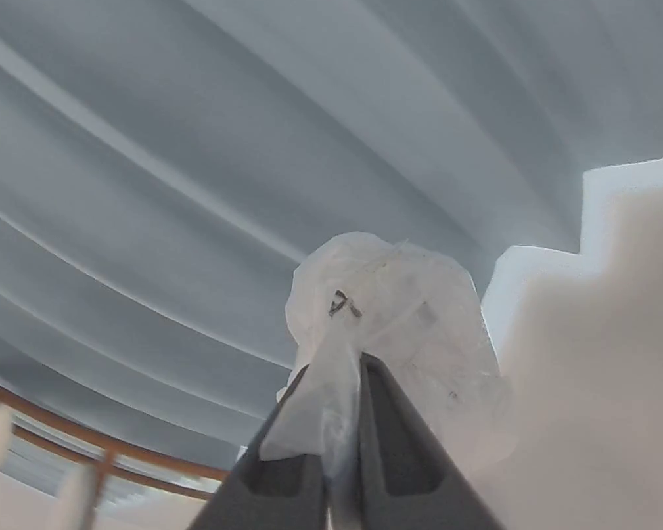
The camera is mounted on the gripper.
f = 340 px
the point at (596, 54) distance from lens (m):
0.247
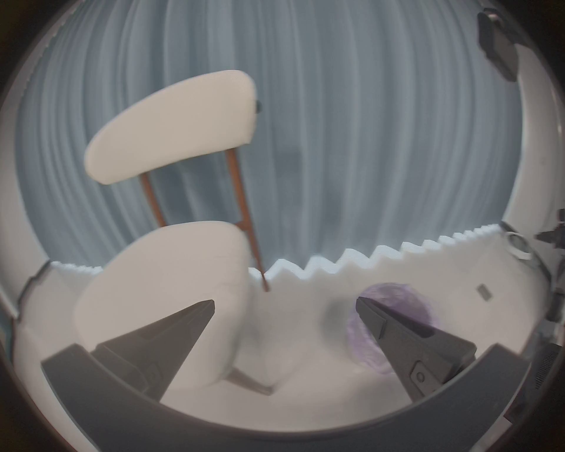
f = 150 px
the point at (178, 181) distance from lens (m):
0.479
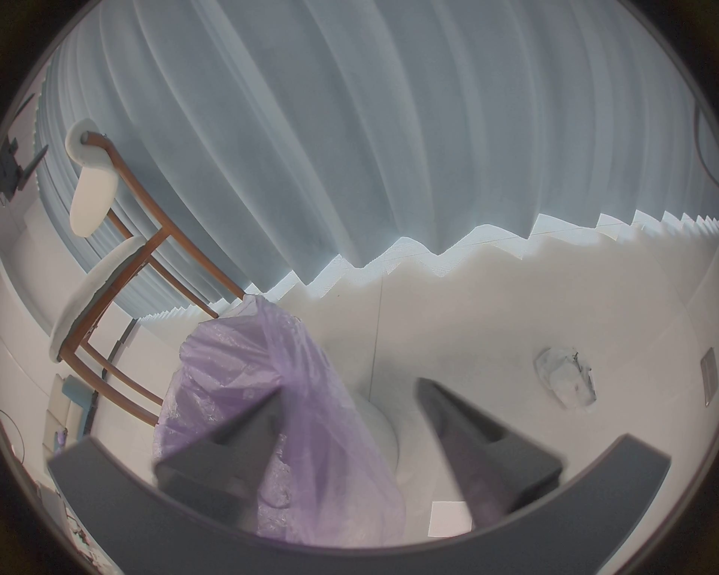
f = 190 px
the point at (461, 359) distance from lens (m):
0.289
